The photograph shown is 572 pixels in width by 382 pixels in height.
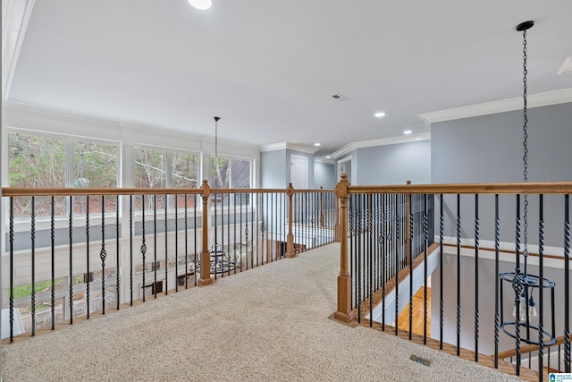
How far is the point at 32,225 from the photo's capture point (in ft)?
6.54

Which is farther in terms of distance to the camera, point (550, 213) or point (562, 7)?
point (550, 213)

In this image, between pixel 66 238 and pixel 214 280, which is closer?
pixel 214 280

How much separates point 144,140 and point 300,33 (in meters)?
4.63

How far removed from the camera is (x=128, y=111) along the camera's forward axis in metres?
4.72

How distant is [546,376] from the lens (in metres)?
1.76

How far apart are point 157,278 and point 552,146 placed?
732 centimetres

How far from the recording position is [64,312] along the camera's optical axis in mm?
4754

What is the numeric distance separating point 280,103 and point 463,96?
8.95 ft

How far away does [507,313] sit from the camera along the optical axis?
4.60 meters

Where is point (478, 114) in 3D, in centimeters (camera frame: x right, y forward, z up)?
(322, 457, 128)

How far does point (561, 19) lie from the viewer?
2.31 meters

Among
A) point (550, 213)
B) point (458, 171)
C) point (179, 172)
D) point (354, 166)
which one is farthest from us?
point (354, 166)

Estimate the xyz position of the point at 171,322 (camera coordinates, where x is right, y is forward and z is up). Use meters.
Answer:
(-0.89, 2.12, -1.02)

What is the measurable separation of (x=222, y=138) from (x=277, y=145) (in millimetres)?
1591

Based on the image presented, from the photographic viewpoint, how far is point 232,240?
291 inches

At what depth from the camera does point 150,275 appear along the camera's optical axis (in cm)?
582

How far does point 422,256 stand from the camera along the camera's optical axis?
4.35m

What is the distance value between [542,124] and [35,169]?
8.05 m

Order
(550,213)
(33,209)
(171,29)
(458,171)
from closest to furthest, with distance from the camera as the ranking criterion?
(33,209) → (171,29) → (550,213) → (458,171)

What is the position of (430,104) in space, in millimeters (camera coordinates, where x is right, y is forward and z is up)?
(2315, 4391, 1390)

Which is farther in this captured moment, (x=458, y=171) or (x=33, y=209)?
(x=458, y=171)

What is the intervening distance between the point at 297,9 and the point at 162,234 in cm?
541
